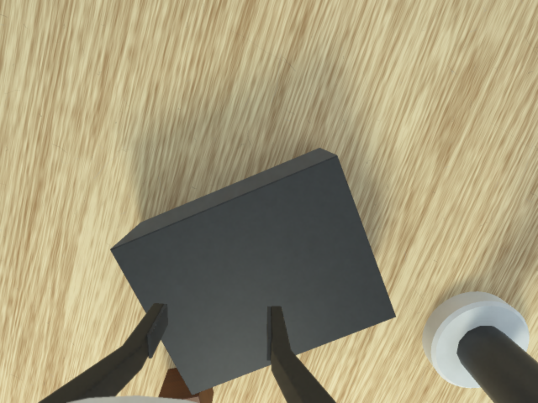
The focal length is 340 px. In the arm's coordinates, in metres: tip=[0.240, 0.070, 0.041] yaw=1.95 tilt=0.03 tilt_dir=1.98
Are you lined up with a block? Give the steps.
Block: at (181, 390)
Going straight down, the gripper lands at: (232, 239)
Gap right in the image ≈ -0.044 m
Gap up in the image ≈ -0.148 m
Image right, in the arm's axes = (cos(yaw), sin(yaw)) = (cos(1.95), sin(1.95)) = (-0.370, 0.929)
Image up, in the arm's axes = (-sin(yaw), cos(yaw)) = (-0.929, -0.370)
Move = gap right × image right + gap up × image up = -0.044 × (-0.370, 0.929) + (-0.148) × (-0.929, -0.370) = (0.154, 0.014) m
New position = tip + move = (0.240, 0.070) + (0.154, 0.014) = (0.394, 0.084) m
Distance to move = √(0.154² + 0.014²) = 0.155 m
Lined up (within 0.02 m)? 0.155 ≥ 0.02, so no
